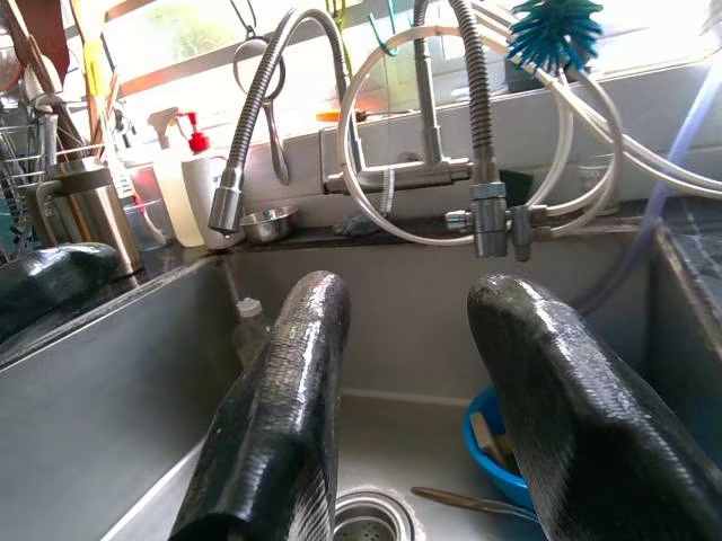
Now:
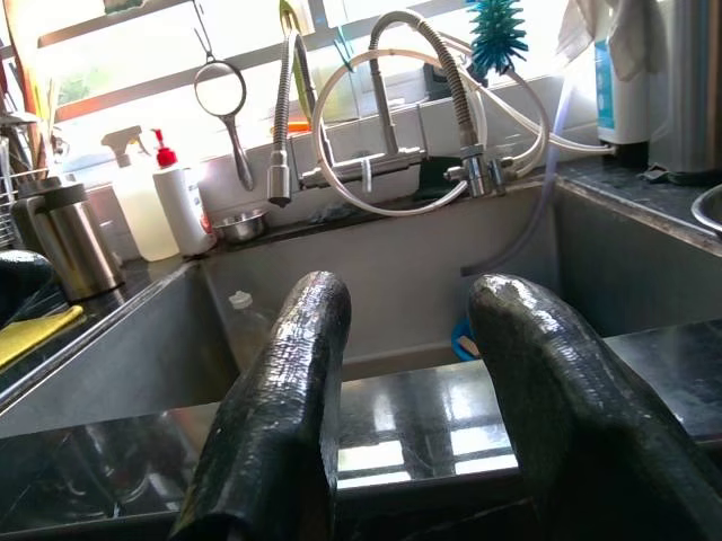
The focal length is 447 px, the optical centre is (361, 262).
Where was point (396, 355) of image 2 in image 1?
[417, 401]
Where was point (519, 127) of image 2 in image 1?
[609, 145]
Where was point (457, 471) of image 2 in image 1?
out of view
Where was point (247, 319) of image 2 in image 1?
[253, 330]
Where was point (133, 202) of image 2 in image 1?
[168, 186]
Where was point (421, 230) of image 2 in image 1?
[458, 264]
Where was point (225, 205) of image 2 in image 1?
[260, 197]
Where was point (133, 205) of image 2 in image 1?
[168, 189]
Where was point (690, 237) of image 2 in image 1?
out of view
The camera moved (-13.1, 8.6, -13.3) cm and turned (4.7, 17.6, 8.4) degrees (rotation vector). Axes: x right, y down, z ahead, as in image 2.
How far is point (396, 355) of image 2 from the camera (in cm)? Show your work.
Match in image 1: (417, 401)
Lens distortion: small
Without the rotation = (417, 401) rotated by (-4.7, -17.6, -8.4) degrees = (302, 443)
Shift in x = 302 - 396 = -94 px
Pixels from centre = 302 - 361 = -59 px
Depth = (focal length * move right - pixels from centre * move ahead) / shift = (447 * (-13.1) - (-59) * (-13.3)) / (-94) = (-5855.7 - 784.7) / (-94) = -6640.4 / (-94) = 70.6 cm
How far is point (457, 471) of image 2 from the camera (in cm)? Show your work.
Match in image 1: out of view, so can't triangulate
Estimated depth ~ 16.8 cm
